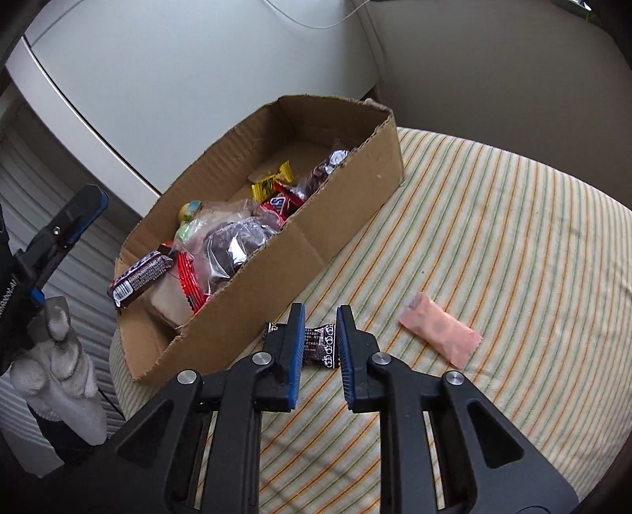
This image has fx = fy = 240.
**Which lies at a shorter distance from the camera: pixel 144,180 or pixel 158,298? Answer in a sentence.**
Pixel 158,298 is nearer the lens.

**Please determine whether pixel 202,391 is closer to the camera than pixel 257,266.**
yes

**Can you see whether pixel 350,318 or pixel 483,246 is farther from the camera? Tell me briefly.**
Looks like pixel 483,246.

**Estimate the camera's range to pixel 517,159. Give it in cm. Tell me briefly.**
Approximately 14.9cm.

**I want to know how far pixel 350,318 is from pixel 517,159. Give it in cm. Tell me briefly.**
approx 20.2cm

